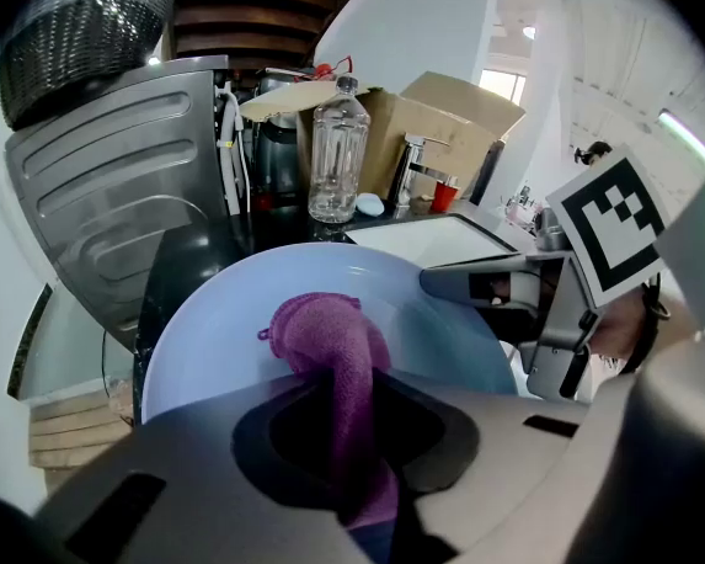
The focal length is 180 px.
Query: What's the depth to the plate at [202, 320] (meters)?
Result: about 0.118 meters
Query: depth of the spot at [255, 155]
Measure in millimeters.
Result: about 1067 millimeters
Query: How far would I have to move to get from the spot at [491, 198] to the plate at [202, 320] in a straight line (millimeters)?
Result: about 1929 millimeters
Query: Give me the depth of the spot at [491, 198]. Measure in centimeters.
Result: about 131.3 centimeters
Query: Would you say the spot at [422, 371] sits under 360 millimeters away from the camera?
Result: yep
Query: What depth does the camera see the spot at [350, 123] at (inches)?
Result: about 8.4 inches
